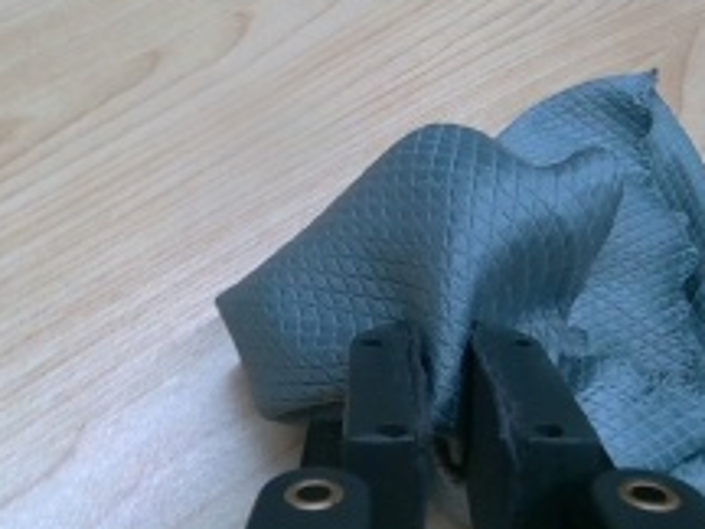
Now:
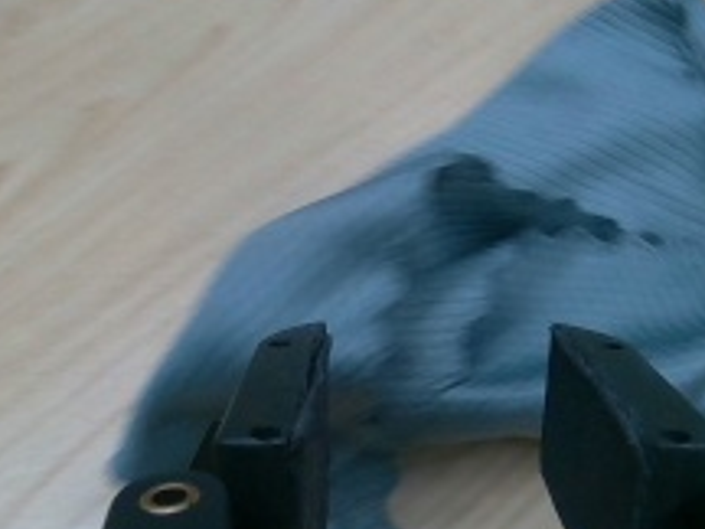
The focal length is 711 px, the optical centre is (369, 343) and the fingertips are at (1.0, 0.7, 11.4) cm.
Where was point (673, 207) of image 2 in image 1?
[633, 329]
